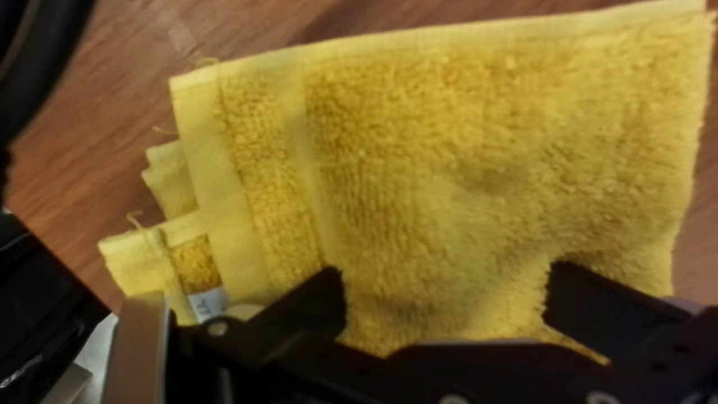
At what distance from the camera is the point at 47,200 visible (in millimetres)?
147

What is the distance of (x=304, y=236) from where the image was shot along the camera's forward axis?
14.0 cm

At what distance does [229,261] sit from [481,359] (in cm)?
8.7

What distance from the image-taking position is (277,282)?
0.14 m

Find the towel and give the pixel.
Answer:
(438, 168)

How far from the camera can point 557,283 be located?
0.14 m

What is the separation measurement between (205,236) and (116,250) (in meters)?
0.03

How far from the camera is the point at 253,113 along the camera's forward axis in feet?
0.41

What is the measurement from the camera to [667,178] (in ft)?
0.39

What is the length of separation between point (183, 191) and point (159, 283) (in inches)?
1.23

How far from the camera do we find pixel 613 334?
0.297 feet

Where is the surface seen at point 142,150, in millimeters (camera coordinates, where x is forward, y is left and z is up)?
(142, 76, 19)

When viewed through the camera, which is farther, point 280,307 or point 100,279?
point 100,279

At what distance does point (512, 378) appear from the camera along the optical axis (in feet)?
0.28

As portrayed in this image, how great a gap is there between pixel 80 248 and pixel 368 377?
129 mm

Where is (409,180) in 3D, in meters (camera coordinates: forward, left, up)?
(0.126, -0.015, 0.007)

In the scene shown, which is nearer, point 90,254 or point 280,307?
point 280,307
